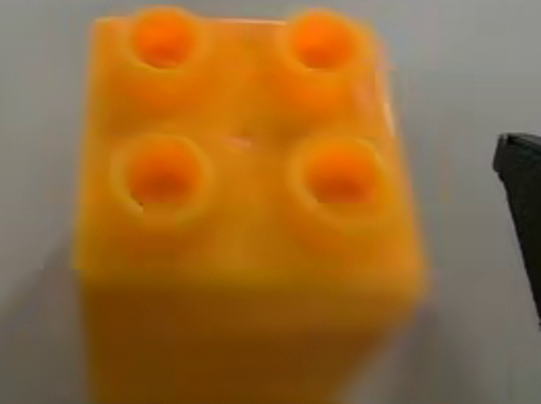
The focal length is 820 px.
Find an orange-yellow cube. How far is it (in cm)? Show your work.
Position in the image: (247, 231)
Endpoints: (80, 209), (415, 214)
Span in the image = √((415 - 80)² + (214 - 209)²) = 335 px
Real span ≈ 3.4 cm
Distance from the camera = focal length × real span / span in the image = 820 × 3.4 / 335 = 8.3 cm
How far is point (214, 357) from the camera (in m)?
0.09
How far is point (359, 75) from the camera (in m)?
0.09
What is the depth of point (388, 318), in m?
0.08
